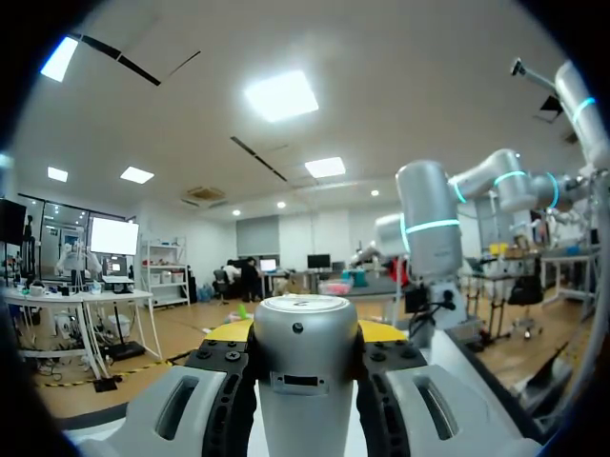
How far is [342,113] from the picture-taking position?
2.019 m

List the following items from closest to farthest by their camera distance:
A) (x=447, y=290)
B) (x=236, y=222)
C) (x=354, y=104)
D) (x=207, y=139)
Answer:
(x=447, y=290), (x=354, y=104), (x=207, y=139), (x=236, y=222)

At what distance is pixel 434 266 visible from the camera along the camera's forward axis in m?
0.261

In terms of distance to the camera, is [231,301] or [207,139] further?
[231,301]

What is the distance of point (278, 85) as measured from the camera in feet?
4.736

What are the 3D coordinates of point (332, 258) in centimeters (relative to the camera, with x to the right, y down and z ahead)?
(56.1, 57.9, 498.4)

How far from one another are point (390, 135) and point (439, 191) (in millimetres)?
2686

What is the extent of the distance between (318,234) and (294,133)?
3075 mm

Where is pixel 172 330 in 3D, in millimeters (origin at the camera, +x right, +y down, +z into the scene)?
(-2053, 1441, 2275)

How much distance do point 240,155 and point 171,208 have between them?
2.942 m

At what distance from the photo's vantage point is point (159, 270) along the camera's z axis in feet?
12.285

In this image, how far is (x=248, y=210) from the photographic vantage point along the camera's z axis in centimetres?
514.6

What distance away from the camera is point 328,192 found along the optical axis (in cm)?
437.0

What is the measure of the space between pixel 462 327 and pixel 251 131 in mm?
3212

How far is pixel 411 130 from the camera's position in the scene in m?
2.249

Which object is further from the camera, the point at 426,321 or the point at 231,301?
the point at 231,301

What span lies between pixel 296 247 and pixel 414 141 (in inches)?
146.79

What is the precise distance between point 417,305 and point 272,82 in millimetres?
1926

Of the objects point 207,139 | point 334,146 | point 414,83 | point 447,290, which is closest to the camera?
point 447,290

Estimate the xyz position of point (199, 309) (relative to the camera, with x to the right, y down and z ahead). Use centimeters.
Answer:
(-240.0, 163.5, 373.4)

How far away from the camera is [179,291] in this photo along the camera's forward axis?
164.21 inches

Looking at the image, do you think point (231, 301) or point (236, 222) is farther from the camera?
point (236, 222)

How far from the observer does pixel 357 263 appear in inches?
71.28
